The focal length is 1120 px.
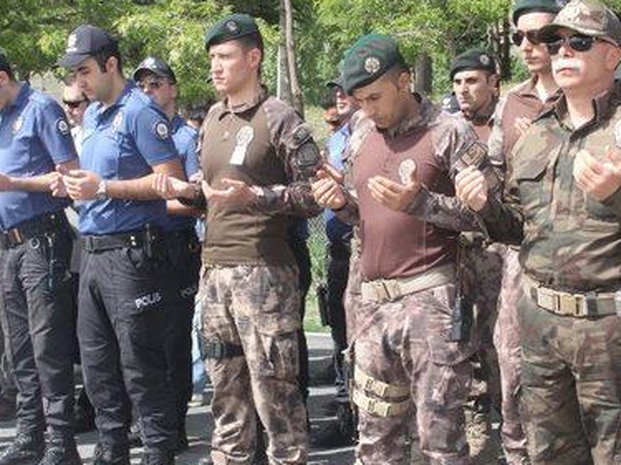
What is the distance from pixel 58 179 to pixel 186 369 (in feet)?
5.01

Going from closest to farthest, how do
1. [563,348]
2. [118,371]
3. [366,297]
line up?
[563,348]
[366,297]
[118,371]

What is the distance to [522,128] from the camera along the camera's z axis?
4701 millimetres

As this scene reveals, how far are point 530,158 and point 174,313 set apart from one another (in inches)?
93.0

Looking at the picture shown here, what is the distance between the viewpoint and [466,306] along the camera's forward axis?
455cm

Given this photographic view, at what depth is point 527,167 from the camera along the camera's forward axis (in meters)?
4.06

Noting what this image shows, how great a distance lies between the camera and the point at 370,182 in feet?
13.5

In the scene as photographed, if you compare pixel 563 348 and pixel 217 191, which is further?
pixel 217 191

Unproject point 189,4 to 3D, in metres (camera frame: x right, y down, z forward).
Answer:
(-2.06, -3.89, 19.06)

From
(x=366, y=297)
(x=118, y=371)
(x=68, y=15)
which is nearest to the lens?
(x=366, y=297)

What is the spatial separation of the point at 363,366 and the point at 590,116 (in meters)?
1.40

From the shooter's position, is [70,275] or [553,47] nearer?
[553,47]

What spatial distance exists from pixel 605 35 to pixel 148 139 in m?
2.49

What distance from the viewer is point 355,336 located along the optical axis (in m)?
4.74

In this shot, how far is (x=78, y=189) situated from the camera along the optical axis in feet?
17.1

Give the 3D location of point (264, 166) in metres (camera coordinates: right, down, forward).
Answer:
(-0.21, -0.30, 5.12)

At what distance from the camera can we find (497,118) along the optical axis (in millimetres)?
5255

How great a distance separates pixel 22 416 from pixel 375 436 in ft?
8.89

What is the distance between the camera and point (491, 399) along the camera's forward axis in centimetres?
629

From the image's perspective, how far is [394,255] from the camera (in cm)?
456

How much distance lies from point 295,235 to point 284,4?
44.3 feet

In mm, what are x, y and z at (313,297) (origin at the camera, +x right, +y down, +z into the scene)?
(36, 715, 12396)
